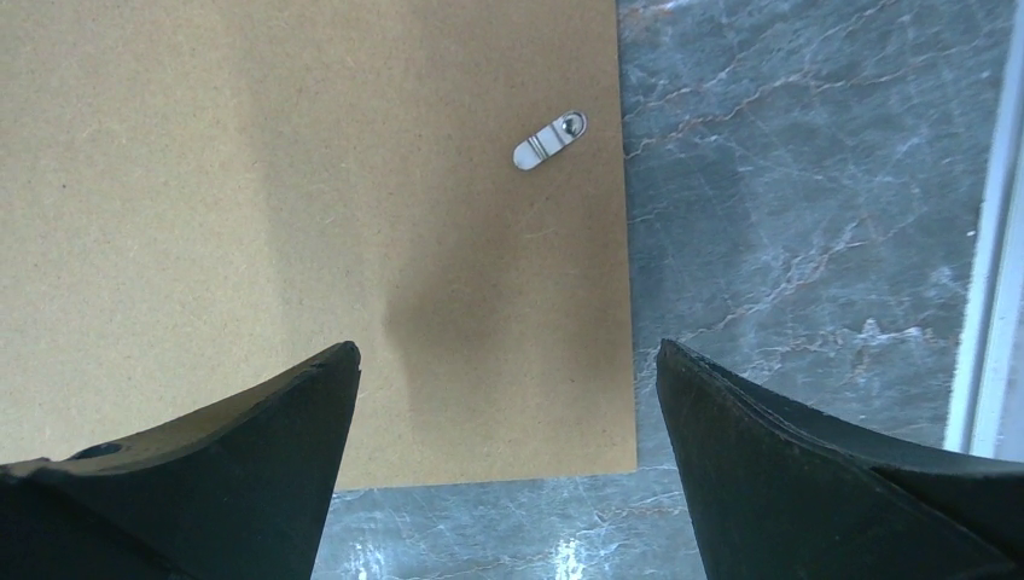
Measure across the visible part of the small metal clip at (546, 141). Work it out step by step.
Real size ≈ 2.4 cm
Edges: (514, 163), (585, 116)
Apparent size = √((585 - 514)² + (163 - 116)²) = 85 px
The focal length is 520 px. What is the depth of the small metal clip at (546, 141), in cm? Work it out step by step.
Distance from the camera = focal length × real size / apparent size = 520 × 2.4 / 85 = 14.7 cm
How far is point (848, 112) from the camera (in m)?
0.148
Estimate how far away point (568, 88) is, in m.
0.148
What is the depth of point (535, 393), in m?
0.172
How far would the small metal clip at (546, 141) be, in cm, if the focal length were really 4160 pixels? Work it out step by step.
Distance from the camera = focal length × real size / apparent size = 4160 × 2.4 / 85 = 117.5 cm
